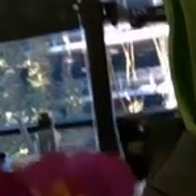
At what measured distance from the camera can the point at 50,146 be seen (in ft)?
7.26

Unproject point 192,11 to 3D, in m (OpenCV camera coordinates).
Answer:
(0.022, -0.020, 0.096)

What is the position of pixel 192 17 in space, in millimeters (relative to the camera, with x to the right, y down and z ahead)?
(22, -19, 96)

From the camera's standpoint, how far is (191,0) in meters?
0.10

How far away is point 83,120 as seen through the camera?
3671 mm

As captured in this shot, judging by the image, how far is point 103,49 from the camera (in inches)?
41.26

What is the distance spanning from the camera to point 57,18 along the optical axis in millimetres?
3693

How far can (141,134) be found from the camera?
0.36 metres

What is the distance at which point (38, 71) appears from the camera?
379.3cm

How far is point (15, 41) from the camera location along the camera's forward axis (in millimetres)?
3841

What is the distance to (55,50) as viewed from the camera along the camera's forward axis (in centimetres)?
372.3
